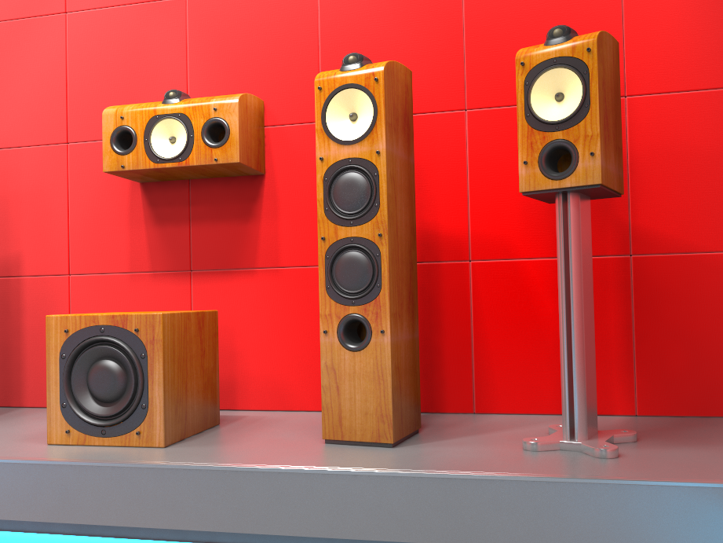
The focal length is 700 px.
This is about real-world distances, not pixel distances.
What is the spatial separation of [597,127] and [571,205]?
20 cm

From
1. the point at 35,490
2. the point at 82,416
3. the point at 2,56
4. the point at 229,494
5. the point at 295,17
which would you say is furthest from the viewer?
the point at 2,56

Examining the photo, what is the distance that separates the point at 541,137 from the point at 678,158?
2.24ft

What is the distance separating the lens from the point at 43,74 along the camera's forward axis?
2.69 m

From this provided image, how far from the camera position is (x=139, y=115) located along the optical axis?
2.33m

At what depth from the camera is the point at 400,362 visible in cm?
185

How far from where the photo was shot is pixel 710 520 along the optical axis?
1.38 m

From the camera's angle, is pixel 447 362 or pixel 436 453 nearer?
pixel 436 453

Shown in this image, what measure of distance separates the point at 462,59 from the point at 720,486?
152 cm

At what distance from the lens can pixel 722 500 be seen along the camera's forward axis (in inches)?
54.1

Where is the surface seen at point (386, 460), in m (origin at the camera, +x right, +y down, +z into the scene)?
(0.06, 0.45, 1.65)

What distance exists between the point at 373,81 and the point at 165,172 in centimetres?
91

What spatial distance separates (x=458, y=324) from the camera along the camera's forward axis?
2.29 m

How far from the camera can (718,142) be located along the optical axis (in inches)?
83.8

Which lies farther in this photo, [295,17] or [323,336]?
[295,17]

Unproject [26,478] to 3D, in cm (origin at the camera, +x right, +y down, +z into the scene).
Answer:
(-84, 52, 174)

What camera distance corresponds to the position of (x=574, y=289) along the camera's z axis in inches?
67.7

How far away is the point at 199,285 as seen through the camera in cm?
251

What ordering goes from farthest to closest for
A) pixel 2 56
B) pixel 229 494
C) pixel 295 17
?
1. pixel 2 56
2. pixel 295 17
3. pixel 229 494

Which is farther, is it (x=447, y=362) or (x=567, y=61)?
(x=447, y=362)

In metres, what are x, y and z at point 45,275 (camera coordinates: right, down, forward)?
(-1.20, 0.02, 2.65)

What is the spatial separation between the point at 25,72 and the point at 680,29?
92.5 inches

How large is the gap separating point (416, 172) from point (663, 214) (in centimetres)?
79
